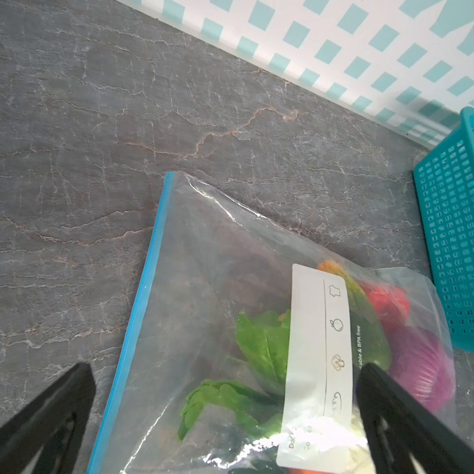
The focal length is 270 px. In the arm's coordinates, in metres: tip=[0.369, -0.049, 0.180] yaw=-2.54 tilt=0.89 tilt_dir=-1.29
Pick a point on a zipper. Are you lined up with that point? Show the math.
Zipper: at (141, 295)
Where the gripper would land, going straight down: (153, 353)
Gap right in the image ~ -0.017 m
Gap up in the image ~ 0.047 m
Image right, in the arm's axes = (cos(yaw), sin(yaw)) = (cos(-2.54), sin(-2.54)) = (-0.824, -0.566)
Image up, in the arm's axes = (-sin(yaw), cos(yaw)) = (0.566, -0.824)
Move = gap right * image right + gap up * image up = -0.017 * (-0.824, -0.566) + 0.047 * (0.566, -0.824) = (0.041, -0.029) m
Target = tip + move = (0.369, -0.049) + (0.041, -0.029) = (0.410, -0.078) m
Distance to move = sqrt(0.041**2 + (-0.029)**2) = 0.050 m
Lined up (within 0.02 m)? 0.050 >= 0.02, so no
